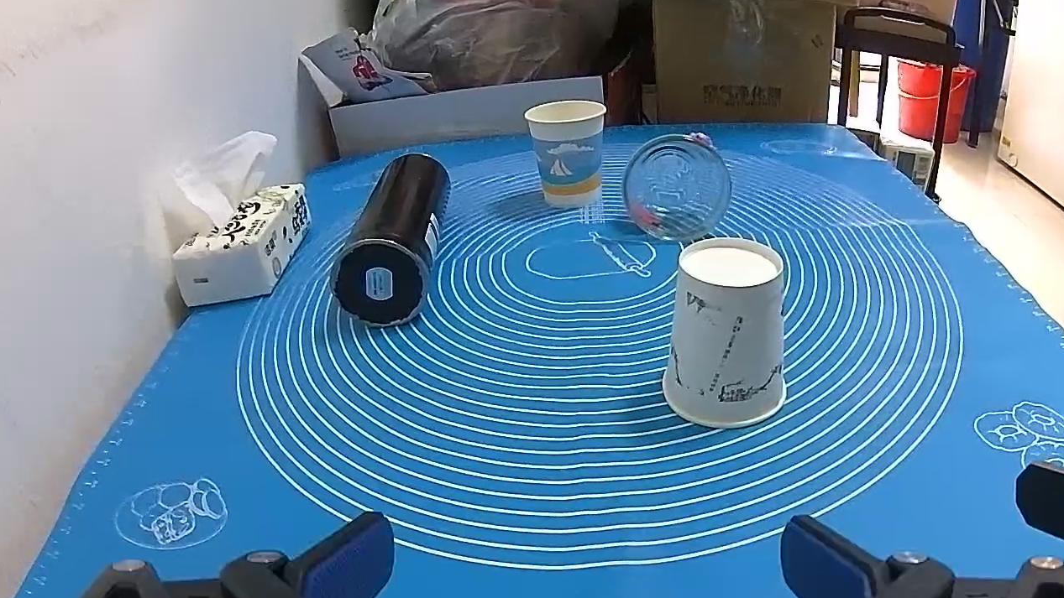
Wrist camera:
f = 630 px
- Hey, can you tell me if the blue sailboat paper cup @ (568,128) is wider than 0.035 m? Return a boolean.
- True
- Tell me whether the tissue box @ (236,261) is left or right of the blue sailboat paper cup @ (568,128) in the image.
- Left
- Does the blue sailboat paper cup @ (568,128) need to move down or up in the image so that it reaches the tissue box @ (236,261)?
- Down
